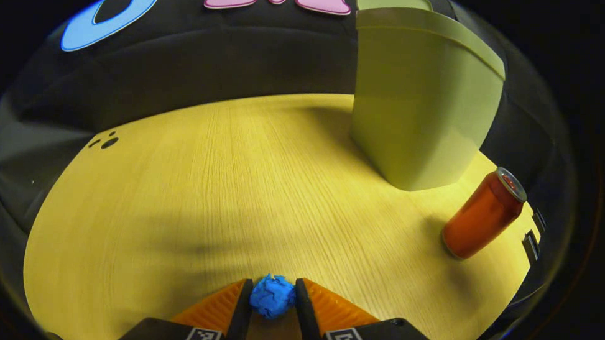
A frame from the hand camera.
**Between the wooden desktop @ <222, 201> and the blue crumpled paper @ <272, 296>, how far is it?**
They're about 14.3 centimeters apart.

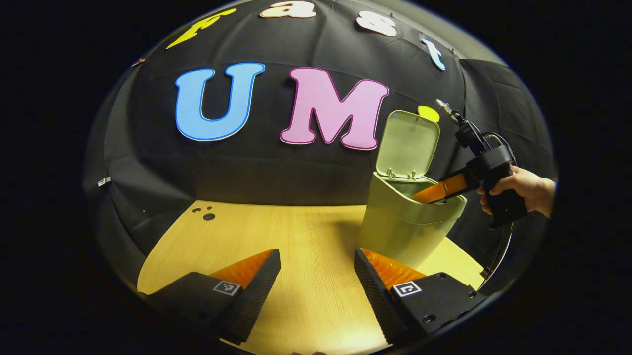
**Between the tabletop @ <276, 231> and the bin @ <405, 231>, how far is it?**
They're about 40.2 centimeters apart.

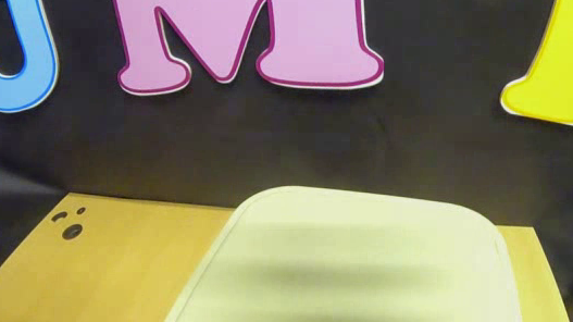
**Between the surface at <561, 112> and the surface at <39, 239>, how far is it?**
They're about 101.3 centimeters apart.

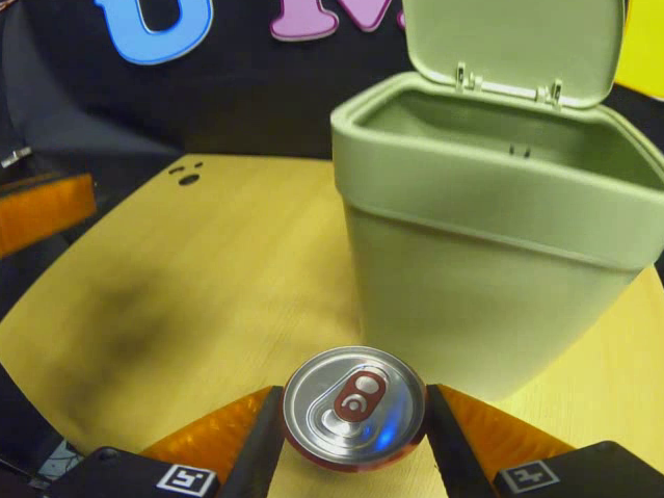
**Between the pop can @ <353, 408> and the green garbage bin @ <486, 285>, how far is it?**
They're about 9.9 centimeters apart.

